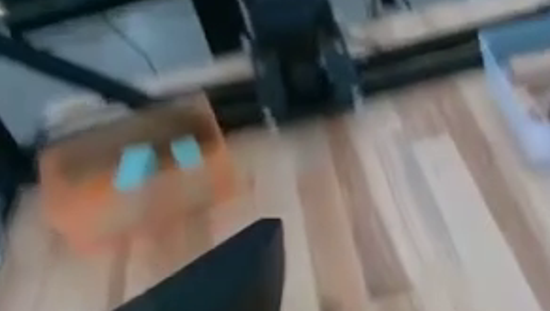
> Along the viewing direction, how far away is the point at <441, 66>?
A. 226.3 centimeters
B. 74.7 centimeters
C. 130.0 centimeters
B
> Estimate the distance that separates the point at <517, 255> and the point at <296, 230>.
A. 21.3 centimeters
B. 11.6 centimeters
A
> I'd like the distance from the camera to the point at <517, 255>.
A. 23.5 centimeters
B. 113.3 centimeters
C. 51.6 centimeters
D. 248.7 centimeters
C
> which one is more distant the point at <76, 302> or the point at <400, 110>
A. the point at <400, 110>
B. the point at <76, 302>
A
> How far back from the lens is the point at <296, 230>?
A. 61.1 centimeters
B. 133.1 centimeters
A
